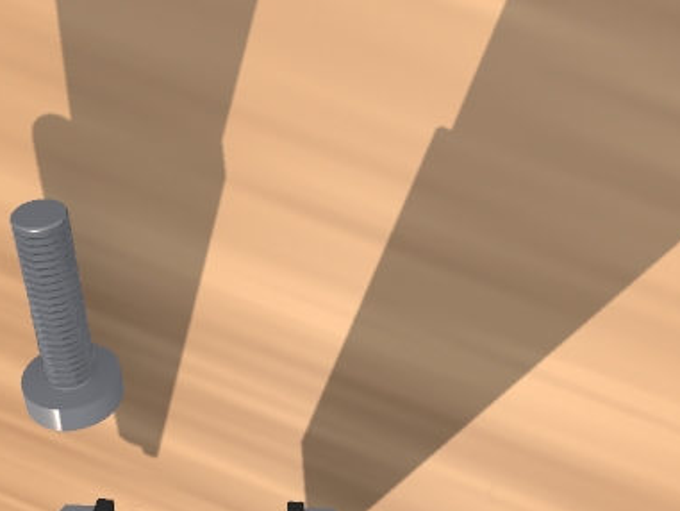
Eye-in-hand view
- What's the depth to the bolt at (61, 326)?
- ~9.7 cm.
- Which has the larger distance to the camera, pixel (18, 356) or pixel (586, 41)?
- Pixel (18, 356).
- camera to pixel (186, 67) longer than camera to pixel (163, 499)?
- No.
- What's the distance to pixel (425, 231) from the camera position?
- ~9.0 cm.
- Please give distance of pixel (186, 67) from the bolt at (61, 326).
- ~3.2 cm.
